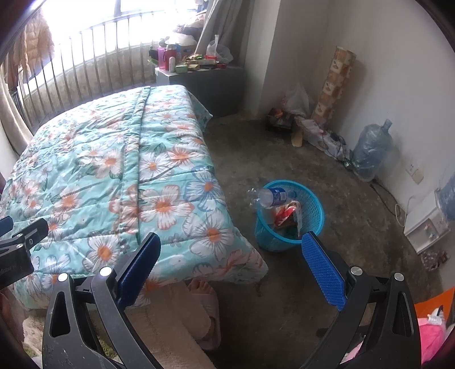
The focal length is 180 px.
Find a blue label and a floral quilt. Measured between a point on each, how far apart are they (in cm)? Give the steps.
Blue label: at (278, 192), depth ~ 57.3 cm
Floral quilt: at (122, 167), depth ~ 23.4 cm
Gap across the image ~ 33.1 cm
Depth gap = 57.3 - 23.4 = 33.9 cm
Total distance = sqrt(gap across the image**2 + depth gap**2) = sqrt(33.1**2 + 33.9**2) = 47.4 cm
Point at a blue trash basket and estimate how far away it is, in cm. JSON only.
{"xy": [269, 240], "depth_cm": 56.6}
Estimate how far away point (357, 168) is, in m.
1.038
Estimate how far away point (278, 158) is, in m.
1.049
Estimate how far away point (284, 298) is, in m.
0.565
